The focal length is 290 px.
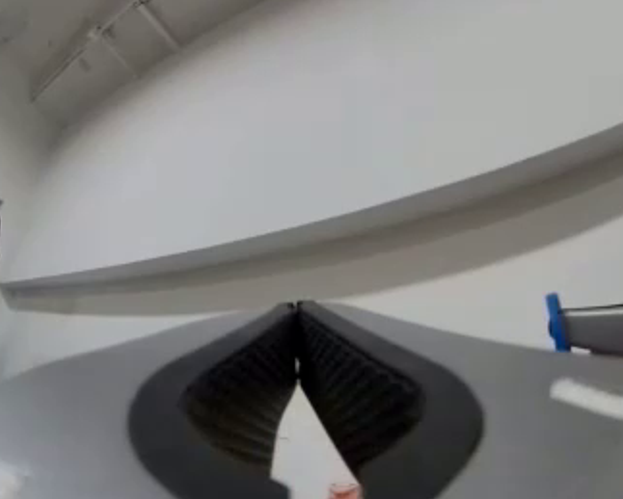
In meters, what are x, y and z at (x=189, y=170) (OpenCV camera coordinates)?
(-0.421, -0.260, 0.923)

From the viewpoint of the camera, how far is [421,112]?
0.636 metres

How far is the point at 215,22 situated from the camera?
1.369 metres

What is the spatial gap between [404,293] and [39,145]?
9.818 feet

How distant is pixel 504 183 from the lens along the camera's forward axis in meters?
0.585

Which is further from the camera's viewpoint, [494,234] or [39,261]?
[39,261]

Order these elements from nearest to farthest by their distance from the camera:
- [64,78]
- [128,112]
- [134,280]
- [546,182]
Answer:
[546,182] → [134,280] → [128,112] → [64,78]

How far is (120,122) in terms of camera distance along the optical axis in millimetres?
1406

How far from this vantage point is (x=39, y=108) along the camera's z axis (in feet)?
5.806

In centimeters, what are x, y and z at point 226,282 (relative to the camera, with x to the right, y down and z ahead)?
(-26.0, 10.8, 90.1)

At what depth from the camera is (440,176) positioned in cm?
57.2

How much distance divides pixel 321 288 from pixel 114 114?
179.0 cm

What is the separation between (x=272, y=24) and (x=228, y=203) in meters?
0.993

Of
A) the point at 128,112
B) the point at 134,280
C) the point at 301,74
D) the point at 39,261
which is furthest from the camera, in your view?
the point at 128,112

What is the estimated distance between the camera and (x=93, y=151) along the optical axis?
1.418m

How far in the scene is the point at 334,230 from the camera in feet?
2.335

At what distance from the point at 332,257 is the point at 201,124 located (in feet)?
2.403

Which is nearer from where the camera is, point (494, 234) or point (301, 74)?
point (494, 234)

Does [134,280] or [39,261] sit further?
[39,261]

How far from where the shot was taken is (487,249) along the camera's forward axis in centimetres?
63.7

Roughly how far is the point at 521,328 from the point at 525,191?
0.315 meters

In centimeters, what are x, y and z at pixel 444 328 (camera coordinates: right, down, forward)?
(28.9, 18.2, 63.7)

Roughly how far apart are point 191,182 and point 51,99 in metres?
2.267
